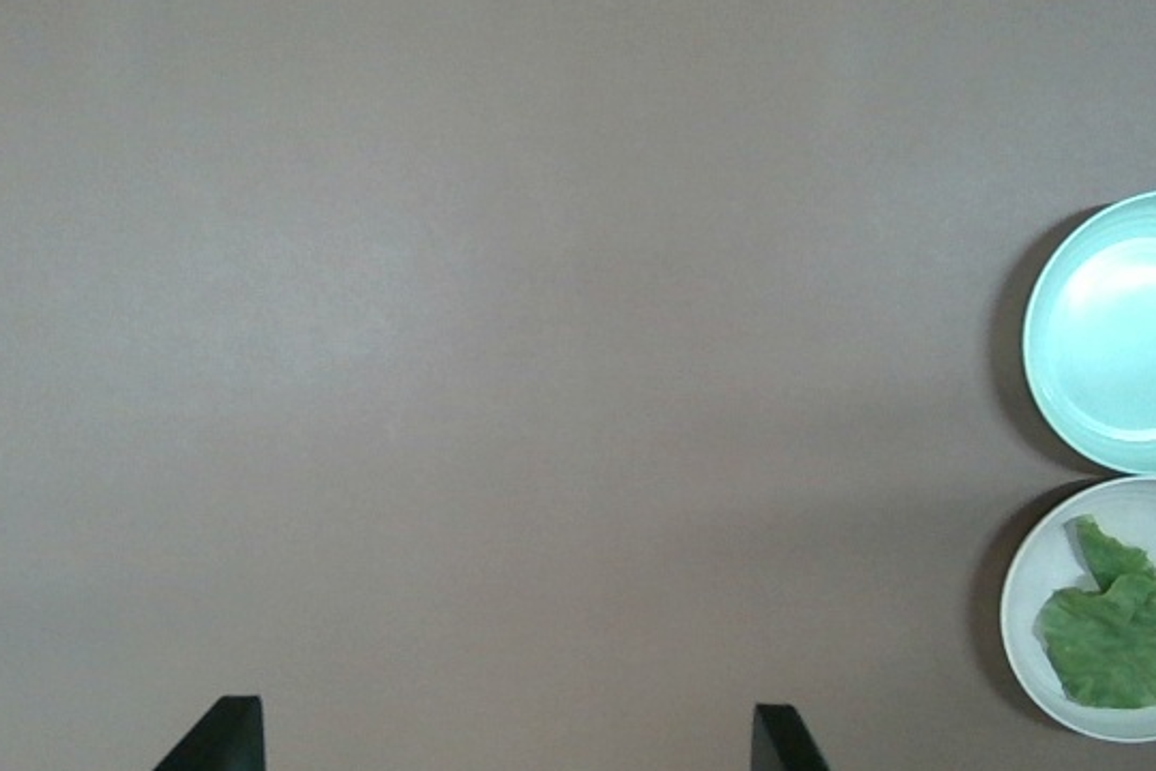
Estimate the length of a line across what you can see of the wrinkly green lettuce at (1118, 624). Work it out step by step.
Actual size ≈ 11.6 cm
Edges: (1089, 704), (1145, 556)
Apparent size = √((1145 − 1089)² + (704 − 556)²) = 158 px
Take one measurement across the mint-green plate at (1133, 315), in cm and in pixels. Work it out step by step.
Actual size ≈ 19.1 cm
Edges: (1131, 198), (1131, 472)
Apparent size = 472 − 198 = 274 px
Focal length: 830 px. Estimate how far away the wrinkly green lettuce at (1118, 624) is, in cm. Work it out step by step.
Depth = focal length × actual size / apparent size = 830 × 11.6 / 158 = 60.9 cm
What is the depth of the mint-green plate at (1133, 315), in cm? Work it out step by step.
Depth = focal length × actual size / apparent size = 830 × 19.1 / 274 = 57.9 cm
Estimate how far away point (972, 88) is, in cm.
58.1
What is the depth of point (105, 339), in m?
0.612
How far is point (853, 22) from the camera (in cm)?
57.8
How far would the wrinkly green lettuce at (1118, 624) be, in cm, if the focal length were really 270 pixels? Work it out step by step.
Depth = focal length × actual size / apparent size = 270 × 11.6 / 158 = 19.8 cm
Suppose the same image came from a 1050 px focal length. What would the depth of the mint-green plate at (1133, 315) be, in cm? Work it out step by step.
Depth = focal length × actual size / apparent size = 1050 × 19.1 / 274 = 73.2 cm
